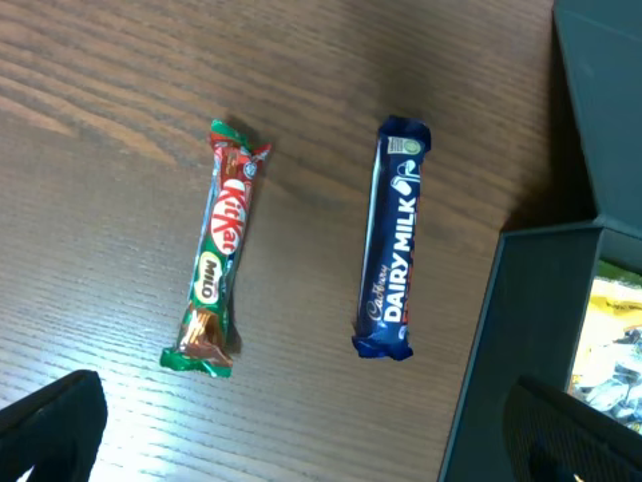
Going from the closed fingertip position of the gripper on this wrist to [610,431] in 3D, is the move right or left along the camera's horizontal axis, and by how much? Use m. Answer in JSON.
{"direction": "right", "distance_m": 0.051}

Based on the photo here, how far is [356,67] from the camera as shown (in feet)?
0.93

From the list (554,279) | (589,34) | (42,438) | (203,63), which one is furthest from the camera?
(589,34)

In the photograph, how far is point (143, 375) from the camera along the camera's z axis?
25.0 cm

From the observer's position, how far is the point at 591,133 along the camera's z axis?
0.24 m

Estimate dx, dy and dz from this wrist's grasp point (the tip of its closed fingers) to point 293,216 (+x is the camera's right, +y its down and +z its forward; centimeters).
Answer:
(-1.2, -4.9, 17.5)

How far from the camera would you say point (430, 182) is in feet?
0.94

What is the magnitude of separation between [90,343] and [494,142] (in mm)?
285

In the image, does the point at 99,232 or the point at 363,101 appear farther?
the point at 363,101

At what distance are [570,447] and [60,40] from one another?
0.998 ft

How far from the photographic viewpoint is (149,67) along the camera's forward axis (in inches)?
10.14

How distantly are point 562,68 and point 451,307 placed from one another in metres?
0.19

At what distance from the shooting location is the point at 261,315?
0.26m

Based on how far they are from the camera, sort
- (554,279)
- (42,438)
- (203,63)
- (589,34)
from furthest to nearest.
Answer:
1. (589,34)
2. (203,63)
3. (554,279)
4. (42,438)

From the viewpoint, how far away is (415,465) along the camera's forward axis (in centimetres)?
27.8

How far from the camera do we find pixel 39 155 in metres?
0.24

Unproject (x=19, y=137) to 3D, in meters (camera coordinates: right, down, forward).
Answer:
(-0.175, -0.060, 0.242)

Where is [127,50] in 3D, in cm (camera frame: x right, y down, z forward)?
(-11.7, -11.5, 25.6)

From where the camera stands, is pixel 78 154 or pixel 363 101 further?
pixel 363 101

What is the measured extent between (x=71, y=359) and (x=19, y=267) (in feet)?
0.20

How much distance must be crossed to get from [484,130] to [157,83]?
0.21 metres

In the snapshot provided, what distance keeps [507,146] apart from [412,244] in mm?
107

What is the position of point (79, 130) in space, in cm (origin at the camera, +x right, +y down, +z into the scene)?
(-14.3, -6.5, 24.9)

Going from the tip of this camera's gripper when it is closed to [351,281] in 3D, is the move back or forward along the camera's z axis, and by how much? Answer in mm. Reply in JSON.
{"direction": "forward", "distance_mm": 180}

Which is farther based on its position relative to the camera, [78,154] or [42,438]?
[78,154]

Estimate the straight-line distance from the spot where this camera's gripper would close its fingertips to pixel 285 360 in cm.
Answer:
17.6

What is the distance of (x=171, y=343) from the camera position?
0.25 meters
